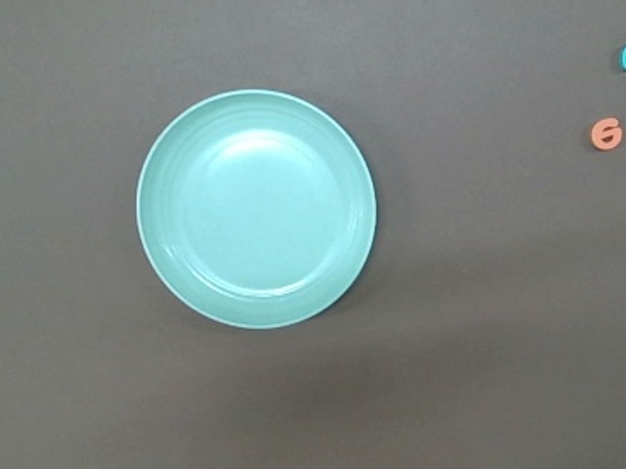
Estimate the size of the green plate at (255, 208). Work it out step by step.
True size ≈ 19.8 cm
Opposite edges: (137, 209), (377, 209)
Size in the image = 377 − 137 = 240 px
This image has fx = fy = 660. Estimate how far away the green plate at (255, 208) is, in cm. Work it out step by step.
Distance from the camera = focal length × true size ÷ size in the image = 660 × 19.8 ÷ 240 = 54.5 cm
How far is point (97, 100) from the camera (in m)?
0.546
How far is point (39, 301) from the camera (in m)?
0.577
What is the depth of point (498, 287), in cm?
57.2
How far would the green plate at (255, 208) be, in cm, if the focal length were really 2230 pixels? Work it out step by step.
Distance from the camera = focal length × true size ÷ size in the image = 2230 × 19.8 ÷ 240 = 184.0 cm
